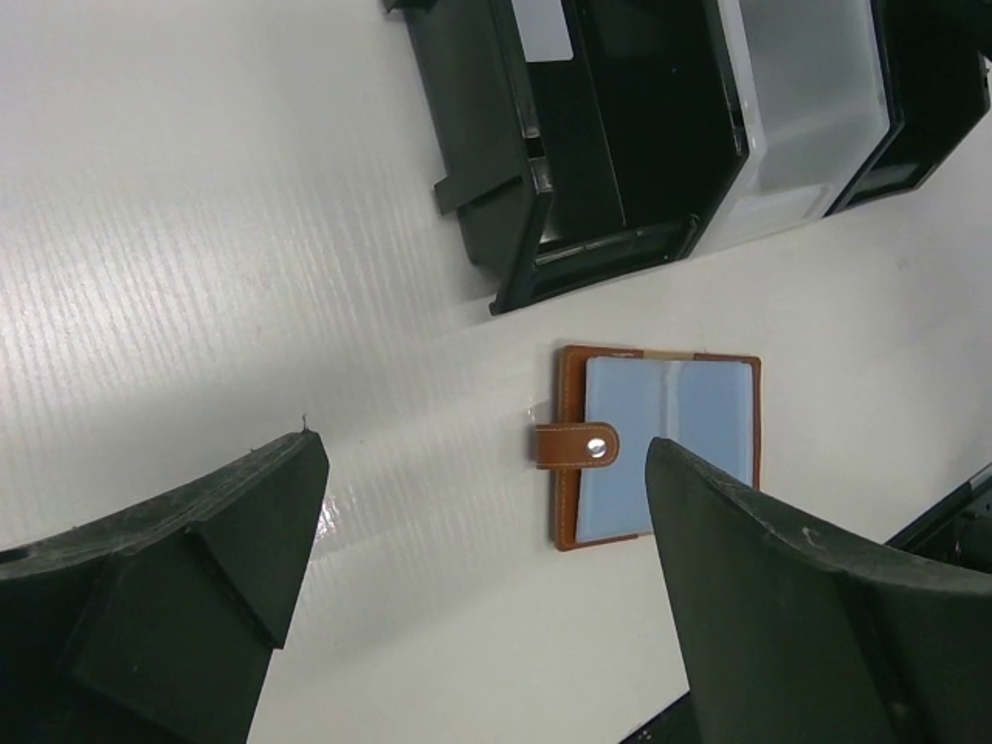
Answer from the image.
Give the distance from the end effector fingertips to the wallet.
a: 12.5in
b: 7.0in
b
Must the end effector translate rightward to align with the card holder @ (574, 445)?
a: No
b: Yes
b
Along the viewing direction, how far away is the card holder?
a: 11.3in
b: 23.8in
a
